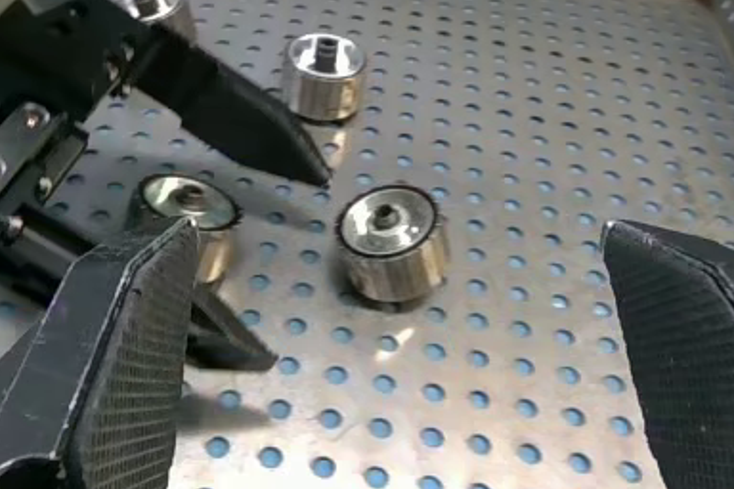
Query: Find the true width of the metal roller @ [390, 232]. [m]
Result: 0.033 meters
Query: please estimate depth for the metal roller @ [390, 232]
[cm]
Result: 24.5 centimeters
